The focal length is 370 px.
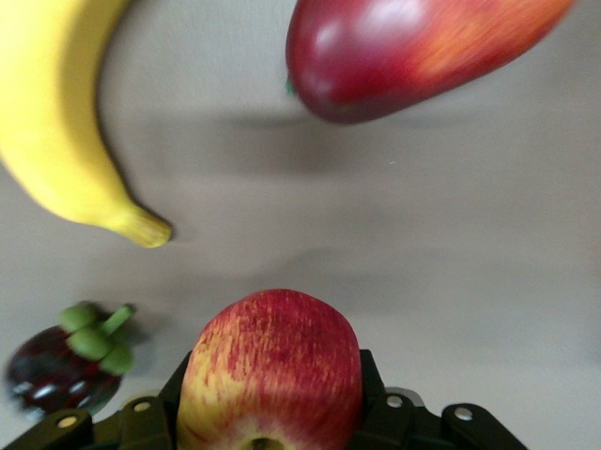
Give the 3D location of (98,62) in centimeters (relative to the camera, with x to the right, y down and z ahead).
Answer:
(-9.7, -7.9, 17.1)

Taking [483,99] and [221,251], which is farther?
[221,251]

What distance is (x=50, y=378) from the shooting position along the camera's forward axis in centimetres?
20.2

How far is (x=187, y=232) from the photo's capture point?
8.36 inches

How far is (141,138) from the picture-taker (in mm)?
189

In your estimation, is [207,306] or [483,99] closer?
[483,99]

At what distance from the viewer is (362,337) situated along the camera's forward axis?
0.796 feet

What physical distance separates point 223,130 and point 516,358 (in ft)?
0.79

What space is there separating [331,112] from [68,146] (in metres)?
0.12

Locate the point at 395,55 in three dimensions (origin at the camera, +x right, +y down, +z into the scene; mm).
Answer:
(31, -58, 120)

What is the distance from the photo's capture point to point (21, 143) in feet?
0.51

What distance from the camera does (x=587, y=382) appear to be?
25.4cm

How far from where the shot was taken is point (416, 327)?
237 mm

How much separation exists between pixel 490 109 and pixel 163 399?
189mm

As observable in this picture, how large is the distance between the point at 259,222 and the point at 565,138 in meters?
0.17

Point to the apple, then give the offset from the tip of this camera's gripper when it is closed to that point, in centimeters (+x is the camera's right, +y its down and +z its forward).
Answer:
[272, 369], offset (0.1, -1.9, -5.2)

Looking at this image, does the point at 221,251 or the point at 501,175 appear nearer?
the point at 501,175

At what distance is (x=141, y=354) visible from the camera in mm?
256
